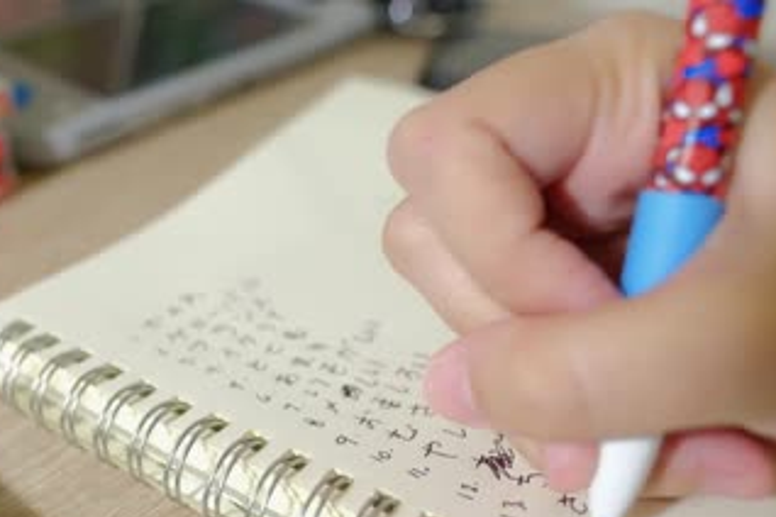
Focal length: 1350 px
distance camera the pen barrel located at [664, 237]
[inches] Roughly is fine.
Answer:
7 inches
